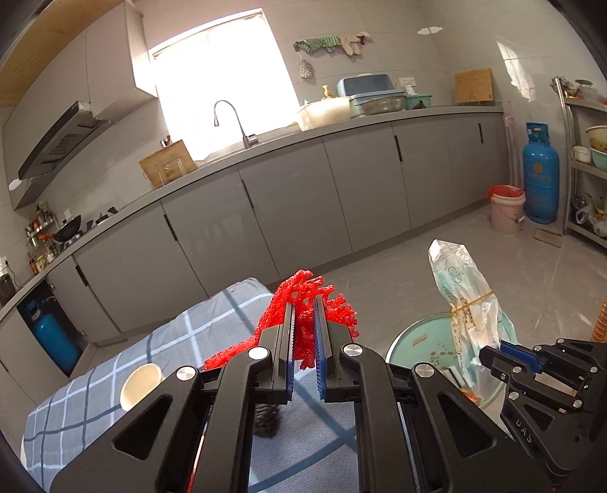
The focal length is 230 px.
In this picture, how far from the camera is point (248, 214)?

1111 mm from the camera.

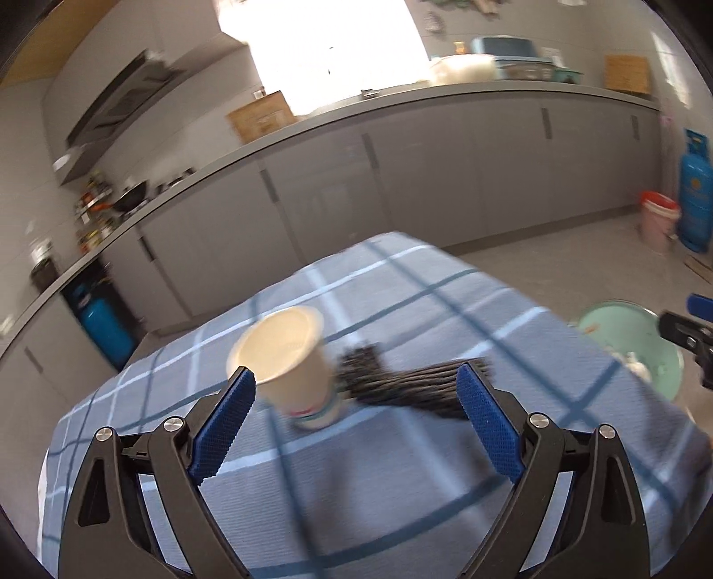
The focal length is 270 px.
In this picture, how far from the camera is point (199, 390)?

278 mm from the camera.

